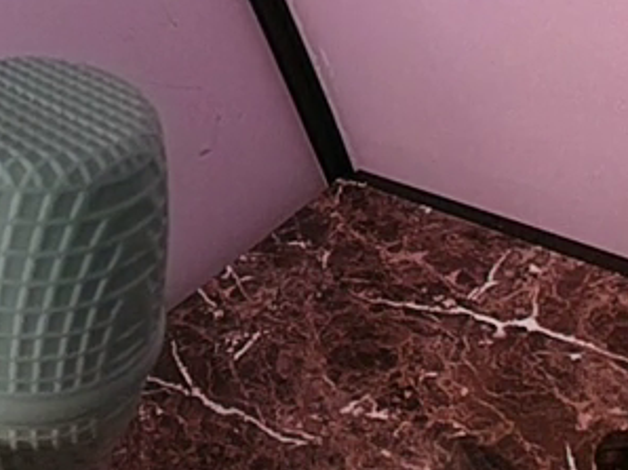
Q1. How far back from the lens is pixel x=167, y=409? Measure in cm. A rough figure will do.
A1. 68 cm

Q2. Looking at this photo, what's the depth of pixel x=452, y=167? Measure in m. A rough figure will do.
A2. 0.78 m

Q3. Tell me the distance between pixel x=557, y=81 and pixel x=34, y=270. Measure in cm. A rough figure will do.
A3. 58 cm

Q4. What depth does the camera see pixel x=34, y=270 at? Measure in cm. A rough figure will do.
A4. 6 cm

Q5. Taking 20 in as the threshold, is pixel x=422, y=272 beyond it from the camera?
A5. yes

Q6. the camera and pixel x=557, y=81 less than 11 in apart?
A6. no

